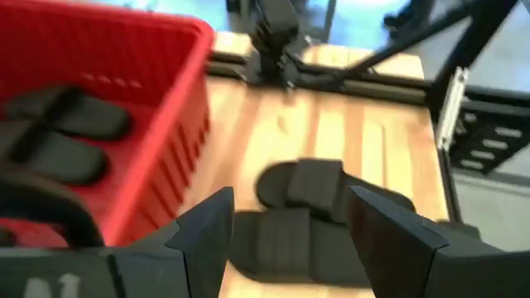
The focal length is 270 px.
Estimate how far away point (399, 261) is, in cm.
7.0
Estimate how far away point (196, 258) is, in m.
0.065
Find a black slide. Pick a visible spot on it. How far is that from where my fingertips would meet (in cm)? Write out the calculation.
Where the fingertips would meet: pixel (291, 198), depth ≈ 11.0 cm
Black slide: pixel (78, 114), depth ≈ 51.2 cm
Forward = object depth − fingertip depth = 51.2 − 11.0 = 40.2 cm
Right of the fingertips ≈ -37.3 cm
Down from the fingertips ≈ -9.1 cm
Straight-line distance = √(forward² + right² + down²) = √(40.2² + (-37.3)² + (-9.1)²) = 55.6 cm
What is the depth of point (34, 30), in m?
0.446
